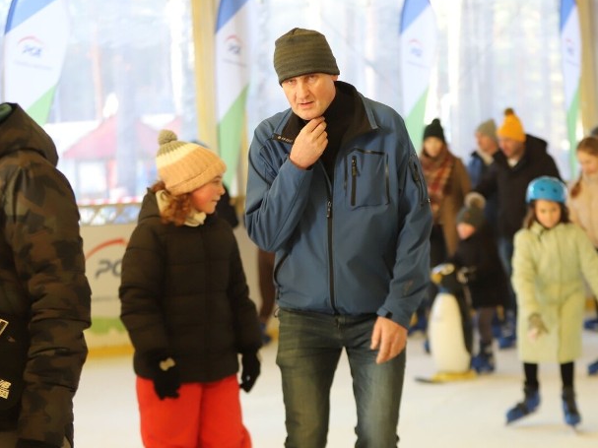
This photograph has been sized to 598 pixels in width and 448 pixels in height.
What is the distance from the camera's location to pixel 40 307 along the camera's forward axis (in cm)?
200

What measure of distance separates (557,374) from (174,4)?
4.43 meters

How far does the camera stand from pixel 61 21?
316 inches

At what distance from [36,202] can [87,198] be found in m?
6.42

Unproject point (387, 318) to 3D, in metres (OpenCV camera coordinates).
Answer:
(0.23, 0.25, 2.64)

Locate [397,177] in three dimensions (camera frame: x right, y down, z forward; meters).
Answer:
(0.26, -0.12, 2.70)

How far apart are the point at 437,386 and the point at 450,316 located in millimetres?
461

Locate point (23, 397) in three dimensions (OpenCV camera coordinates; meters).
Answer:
(-0.54, 0.34, 1.99)

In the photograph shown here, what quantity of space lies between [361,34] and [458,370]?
375 centimetres

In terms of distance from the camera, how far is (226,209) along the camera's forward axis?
778 cm

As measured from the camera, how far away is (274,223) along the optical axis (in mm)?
2655

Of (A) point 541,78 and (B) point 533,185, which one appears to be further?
(A) point 541,78

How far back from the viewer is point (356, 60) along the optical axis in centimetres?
900

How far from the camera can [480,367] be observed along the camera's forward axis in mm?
6517

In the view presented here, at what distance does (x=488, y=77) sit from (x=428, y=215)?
22.9ft

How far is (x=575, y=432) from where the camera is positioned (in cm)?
490

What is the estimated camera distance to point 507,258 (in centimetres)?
741

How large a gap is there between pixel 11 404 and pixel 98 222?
20.7 feet

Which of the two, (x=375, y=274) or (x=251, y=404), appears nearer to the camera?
(x=375, y=274)

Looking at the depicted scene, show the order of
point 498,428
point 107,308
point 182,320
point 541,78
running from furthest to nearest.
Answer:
point 541,78 → point 107,308 → point 498,428 → point 182,320

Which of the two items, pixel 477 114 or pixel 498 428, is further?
pixel 477 114

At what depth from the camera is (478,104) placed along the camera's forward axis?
938 centimetres

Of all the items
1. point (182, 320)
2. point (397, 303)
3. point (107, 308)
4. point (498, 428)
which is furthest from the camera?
point (107, 308)
